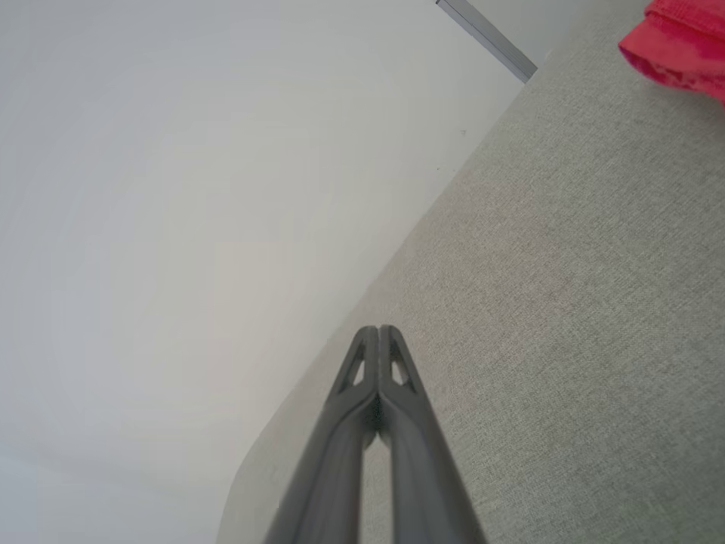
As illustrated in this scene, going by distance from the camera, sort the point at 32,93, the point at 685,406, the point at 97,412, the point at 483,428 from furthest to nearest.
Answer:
the point at 97,412 > the point at 32,93 > the point at 483,428 > the point at 685,406

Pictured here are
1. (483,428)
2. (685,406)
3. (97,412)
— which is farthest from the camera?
(97,412)

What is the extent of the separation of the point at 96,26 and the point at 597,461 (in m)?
0.688

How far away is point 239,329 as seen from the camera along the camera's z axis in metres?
0.668

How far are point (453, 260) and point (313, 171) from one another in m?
0.369

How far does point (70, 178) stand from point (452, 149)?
571 mm

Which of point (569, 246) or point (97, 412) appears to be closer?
point (569, 246)

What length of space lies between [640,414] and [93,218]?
690 millimetres

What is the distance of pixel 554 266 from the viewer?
7.98 inches

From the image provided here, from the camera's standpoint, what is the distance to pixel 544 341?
0.185 meters

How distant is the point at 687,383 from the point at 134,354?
2.489ft

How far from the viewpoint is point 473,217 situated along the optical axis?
1.015 ft

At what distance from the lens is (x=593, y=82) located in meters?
0.253

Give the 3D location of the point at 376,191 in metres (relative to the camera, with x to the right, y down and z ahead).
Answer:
(0.023, -0.133, 0.622)

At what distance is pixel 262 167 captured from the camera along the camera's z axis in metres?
0.596

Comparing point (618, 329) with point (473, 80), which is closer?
point (618, 329)

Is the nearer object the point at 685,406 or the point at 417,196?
the point at 685,406

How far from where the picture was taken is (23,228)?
565 mm

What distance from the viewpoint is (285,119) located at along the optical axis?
0.571 m

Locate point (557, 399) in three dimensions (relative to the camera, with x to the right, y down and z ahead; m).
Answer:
(0.091, 0.059, 0.165)

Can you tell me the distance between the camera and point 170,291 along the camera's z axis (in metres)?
0.625

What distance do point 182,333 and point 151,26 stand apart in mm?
458

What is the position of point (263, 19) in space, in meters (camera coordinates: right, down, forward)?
(-0.132, -0.336, 0.516)
